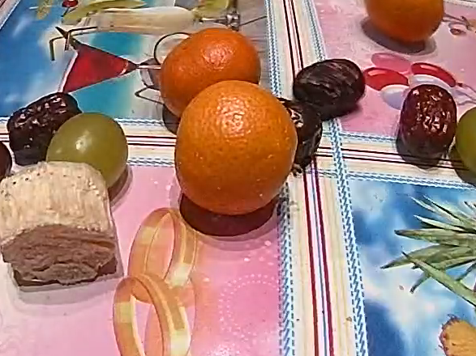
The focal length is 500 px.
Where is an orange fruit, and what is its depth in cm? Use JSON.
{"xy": [235, 145], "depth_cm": 12.1}
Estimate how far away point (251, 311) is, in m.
0.127
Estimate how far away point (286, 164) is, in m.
0.127
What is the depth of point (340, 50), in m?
0.199
